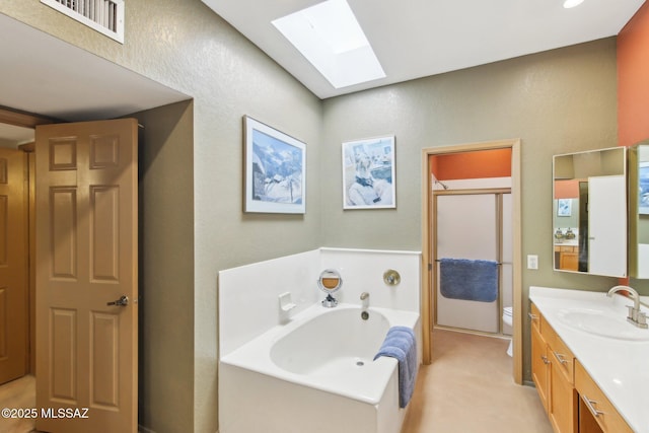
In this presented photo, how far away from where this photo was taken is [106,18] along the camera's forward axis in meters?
1.26

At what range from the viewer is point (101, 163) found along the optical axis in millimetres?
1794

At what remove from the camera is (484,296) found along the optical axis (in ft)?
11.5

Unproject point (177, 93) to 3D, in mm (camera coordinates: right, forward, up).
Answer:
(-846, 1621, 709)

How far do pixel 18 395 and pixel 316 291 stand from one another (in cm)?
255

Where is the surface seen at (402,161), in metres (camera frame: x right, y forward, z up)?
(0.77, 2.78, 0.54)

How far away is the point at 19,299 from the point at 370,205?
10.9 feet

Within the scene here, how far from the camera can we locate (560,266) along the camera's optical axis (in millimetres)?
2211

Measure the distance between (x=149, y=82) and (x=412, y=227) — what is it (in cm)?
233

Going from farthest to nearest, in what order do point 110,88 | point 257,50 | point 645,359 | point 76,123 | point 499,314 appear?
1. point 499,314
2. point 257,50
3. point 76,123
4. point 110,88
5. point 645,359

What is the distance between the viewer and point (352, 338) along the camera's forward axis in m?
2.71

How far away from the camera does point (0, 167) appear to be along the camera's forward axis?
2336 millimetres

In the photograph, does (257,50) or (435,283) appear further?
(435,283)

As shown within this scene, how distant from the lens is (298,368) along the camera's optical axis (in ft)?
7.38

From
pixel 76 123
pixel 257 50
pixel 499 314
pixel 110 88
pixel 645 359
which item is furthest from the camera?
pixel 499 314

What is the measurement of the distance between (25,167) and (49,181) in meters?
1.07

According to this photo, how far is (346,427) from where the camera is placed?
4.56 ft

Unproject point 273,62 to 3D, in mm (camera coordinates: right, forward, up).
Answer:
(-429, 2350, 1290)

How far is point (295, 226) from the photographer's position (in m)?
2.66

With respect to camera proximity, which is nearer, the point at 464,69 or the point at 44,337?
the point at 44,337

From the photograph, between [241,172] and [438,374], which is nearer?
[241,172]

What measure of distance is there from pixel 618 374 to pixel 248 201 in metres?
2.08

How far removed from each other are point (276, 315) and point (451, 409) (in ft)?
4.89
